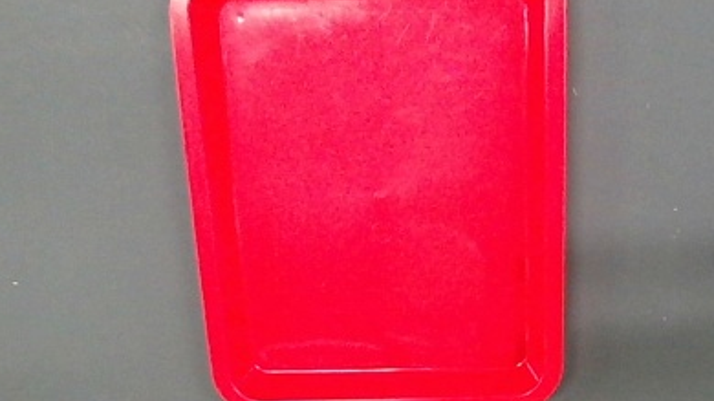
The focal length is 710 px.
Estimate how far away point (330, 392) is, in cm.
55.1
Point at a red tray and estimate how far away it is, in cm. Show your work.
Position in the image: (370, 180)
Opposite edges: (190, 185), (567, 178)
Apparent size = sqrt((567 - 190)^2 + (185 - 178)^2) = 377 px
Real size: about 26.8 cm
Depth = focal length * real size / apparent size = 710 * 26.8 / 377 = 50.5 cm
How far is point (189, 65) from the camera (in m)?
0.483
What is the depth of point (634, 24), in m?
0.497
